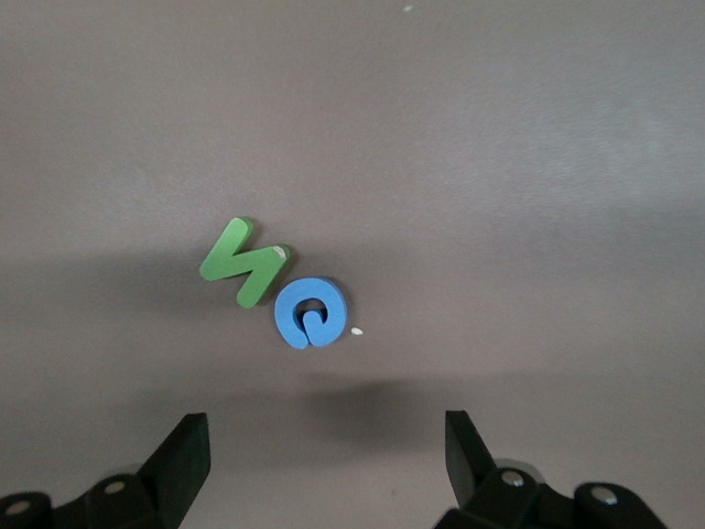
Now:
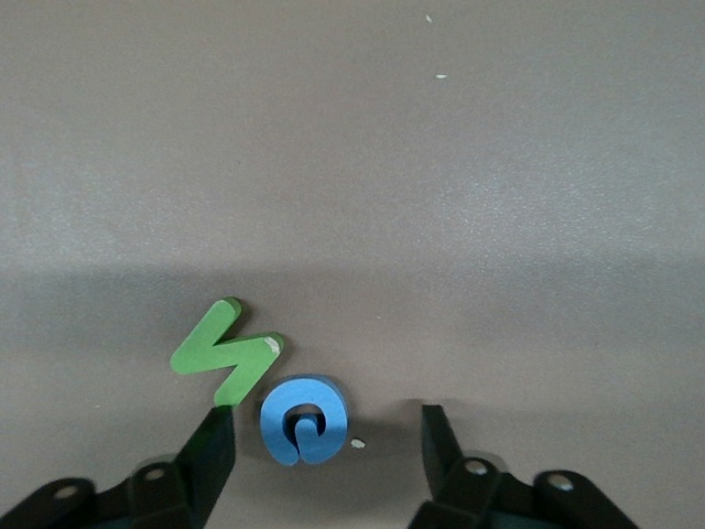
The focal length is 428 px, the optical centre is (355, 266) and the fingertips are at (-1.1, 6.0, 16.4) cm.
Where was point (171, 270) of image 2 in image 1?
[193, 197]
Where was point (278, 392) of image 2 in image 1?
[287, 290]
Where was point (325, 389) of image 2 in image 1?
[326, 286]
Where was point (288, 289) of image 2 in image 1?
[290, 206]
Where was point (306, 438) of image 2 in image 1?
[313, 326]
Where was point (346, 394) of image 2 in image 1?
[344, 291]
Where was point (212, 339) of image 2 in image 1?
[231, 251]
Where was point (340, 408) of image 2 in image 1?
[339, 301]
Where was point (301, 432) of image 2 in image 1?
[308, 321]
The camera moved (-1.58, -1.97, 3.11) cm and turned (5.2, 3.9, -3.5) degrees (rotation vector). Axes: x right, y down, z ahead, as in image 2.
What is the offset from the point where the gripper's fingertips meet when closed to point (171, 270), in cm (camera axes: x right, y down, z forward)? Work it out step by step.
In image 1: (193, 197)
Lens distortion: small
Corrected for the turn = (193, 197) rotated by (-5.2, -3.9, 3.5) degrees = (164, 224)
Parallax in y = 224 - 270 = -46 px
Pixels from centre = 224 - 266 = -42 px
Depth = (focal length * move down - pixels from centre * move ahead) / parallax = (428 * (-1.97) - (-42) * 3.11) / (-46) = (-843.16 - (-130.62)) / (-46) = -712.54 / (-46) = 15.5 cm
Right of the camera = (x - centre x) * depth / focal length = (171 - 355) * 15.5 / 428 = -6.7 cm
Down from the camera = (y - centre y) * depth / focal length = (270 - 266) * 15.5 / 428 = 0.1 cm
Offset = (right, down, depth) - fingertips = (-6.7, 0.1, 15.5) - (-1.1, 6.0, 16.4) = (-5.6, -5.9, -0.9) cm
Would the fingertips close on that exact spot? no
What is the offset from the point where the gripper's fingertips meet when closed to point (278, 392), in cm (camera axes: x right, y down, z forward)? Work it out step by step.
In image 1: (287, 290)
Lens distortion: small
Corrected for the turn = (287, 290) rotated by (-5.2, -3.9, 3.5) degrees = (253, 325)
Parallax in y = 325 - 392 = -67 px
Pixels from centre = 325 - 266 = 59 px
Depth = (focal length * move down - pixels from centre * move ahead) / parallax = (428 * (-1.97) - 59 * 3.11) / (-67) = (-843.16 - 183.49) / (-67) = -1026.65 / (-67) = 15.3 cm
Right of the camera = (x - centre x) * depth / focal length = (278 - 355) * 15.3 / 428 = -2.8 cm
Down from the camera = (y - centre y) * depth / focal length = (392 - 266) * 15.3 / 428 = 4.5 cm
Offset = (right, down, depth) - fingertips = (-2.8, 4.5, 15.3) - (-1.1, 6.0, 16.4) = (-1.7, -1.5, -1.1) cm
Would the fingertips close on that exact spot? maybe
